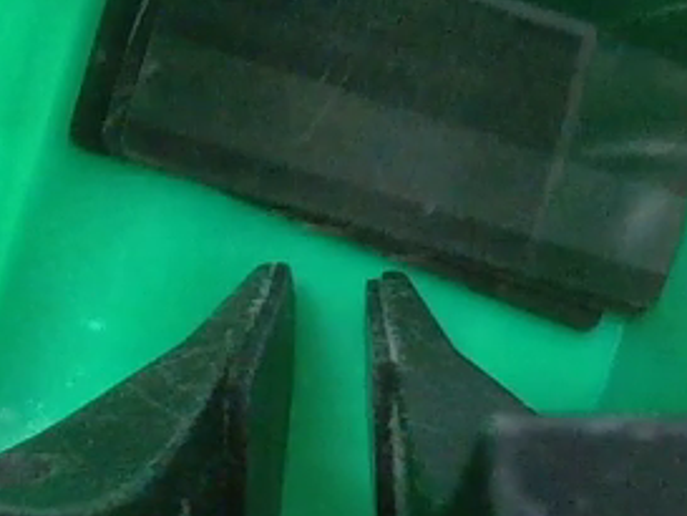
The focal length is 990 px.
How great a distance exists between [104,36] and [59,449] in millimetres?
70

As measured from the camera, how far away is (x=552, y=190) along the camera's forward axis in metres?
0.148

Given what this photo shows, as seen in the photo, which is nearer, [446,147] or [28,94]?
[28,94]

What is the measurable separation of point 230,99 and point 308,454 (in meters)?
0.057

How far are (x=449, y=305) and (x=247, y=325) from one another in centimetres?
4.6

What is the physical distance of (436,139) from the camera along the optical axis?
14.5cm

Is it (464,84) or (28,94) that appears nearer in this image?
(28,94)

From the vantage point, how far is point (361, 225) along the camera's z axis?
0.143m

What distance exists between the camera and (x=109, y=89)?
137 millimetres

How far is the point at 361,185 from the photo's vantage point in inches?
5.67

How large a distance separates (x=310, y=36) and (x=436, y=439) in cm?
7.4

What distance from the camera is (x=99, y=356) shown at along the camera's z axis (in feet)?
0.498

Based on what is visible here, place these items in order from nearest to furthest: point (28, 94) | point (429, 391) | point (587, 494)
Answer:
1. point (587, 494)
2. point (429, 391)
3. point (28, 94)

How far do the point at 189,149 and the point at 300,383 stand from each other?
0.042 m

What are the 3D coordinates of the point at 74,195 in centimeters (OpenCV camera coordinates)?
(-4.0, -0.9, 14.7)

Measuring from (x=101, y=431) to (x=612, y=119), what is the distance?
9.2cm

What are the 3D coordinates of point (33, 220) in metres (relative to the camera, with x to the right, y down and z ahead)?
(-0.045, -0.006, 0.145)

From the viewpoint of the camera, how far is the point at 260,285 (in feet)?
0.459

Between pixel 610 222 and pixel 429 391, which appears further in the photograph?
pixel 610 222

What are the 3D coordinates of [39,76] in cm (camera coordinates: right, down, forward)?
(-3.8, -2.2, 12.1)

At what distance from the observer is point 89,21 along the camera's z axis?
13.4 cm

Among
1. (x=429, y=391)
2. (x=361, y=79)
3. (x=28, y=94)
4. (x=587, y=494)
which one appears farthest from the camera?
(x=361, y=79)

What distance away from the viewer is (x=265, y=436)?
0.443 feet
